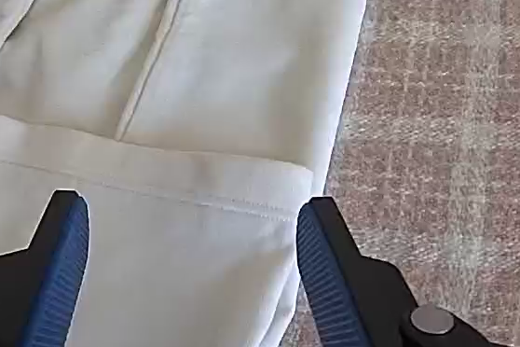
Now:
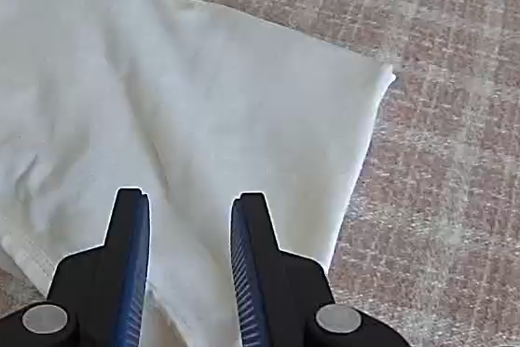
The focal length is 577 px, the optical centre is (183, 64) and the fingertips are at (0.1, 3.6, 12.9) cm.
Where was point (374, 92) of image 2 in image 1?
[345, 78]
